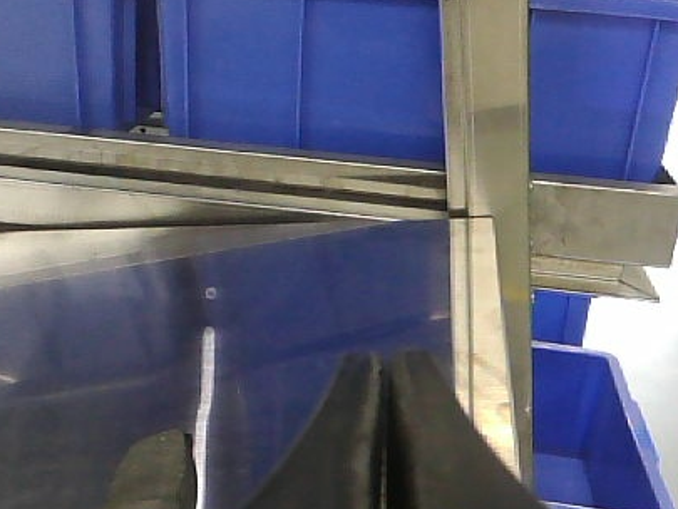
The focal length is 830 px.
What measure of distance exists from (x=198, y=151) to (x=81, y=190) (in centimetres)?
9.9

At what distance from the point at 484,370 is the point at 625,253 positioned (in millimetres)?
314

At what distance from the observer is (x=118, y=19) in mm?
721

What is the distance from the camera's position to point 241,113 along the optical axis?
2.417 ft

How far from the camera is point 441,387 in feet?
0.36

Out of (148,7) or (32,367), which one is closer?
(32,367)

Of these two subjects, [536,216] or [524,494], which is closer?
[524,494]

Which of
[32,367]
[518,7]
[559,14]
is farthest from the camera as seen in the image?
[559,14]

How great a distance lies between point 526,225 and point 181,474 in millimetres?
368

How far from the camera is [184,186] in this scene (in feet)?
2.31

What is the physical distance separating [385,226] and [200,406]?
0.25 metres

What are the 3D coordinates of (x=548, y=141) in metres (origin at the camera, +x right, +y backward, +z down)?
(0.185, -0.721, -0.100)

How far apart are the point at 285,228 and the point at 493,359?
0.824 ft

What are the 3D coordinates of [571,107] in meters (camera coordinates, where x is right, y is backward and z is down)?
(0.202, -0.706, -0.127)

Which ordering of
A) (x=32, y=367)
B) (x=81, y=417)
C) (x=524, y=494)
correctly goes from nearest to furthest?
(x=524, y=494) → (x=81, y=417) → (x=32, y=367)

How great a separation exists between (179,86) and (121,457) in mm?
409

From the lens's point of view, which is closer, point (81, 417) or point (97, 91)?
point (81, 417)

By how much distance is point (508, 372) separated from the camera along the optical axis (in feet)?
1.47

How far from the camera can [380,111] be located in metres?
0.72

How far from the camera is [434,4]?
0.67 meters

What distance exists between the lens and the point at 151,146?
2.323ft

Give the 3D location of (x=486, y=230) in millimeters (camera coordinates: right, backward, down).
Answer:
(111, -619, -18)

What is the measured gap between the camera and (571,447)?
1.35 m
